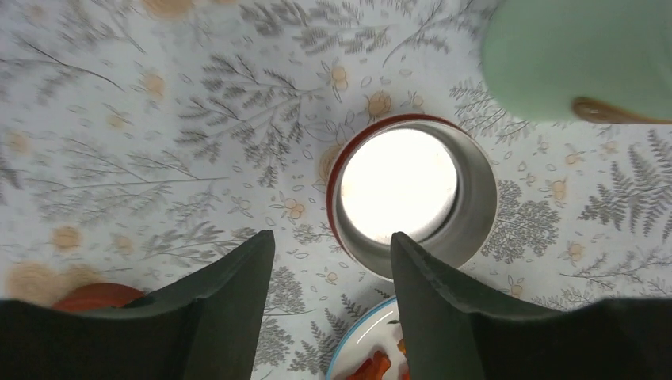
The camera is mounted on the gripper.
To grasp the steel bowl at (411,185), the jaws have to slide right.
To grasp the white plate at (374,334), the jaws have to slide right.
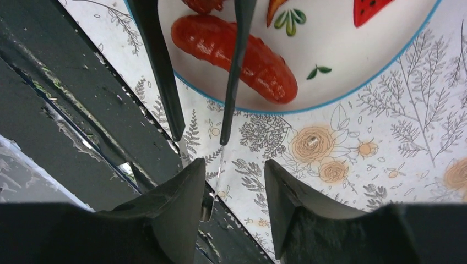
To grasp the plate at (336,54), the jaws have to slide right.
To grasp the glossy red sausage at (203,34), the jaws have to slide left.
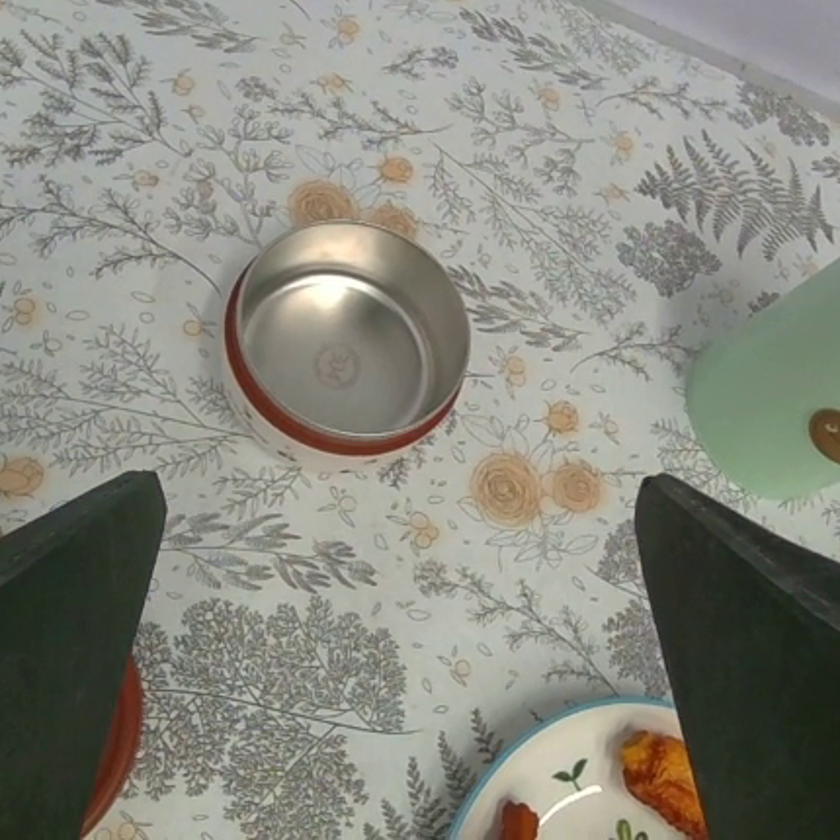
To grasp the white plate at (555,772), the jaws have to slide right.
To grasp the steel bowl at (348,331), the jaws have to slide left.
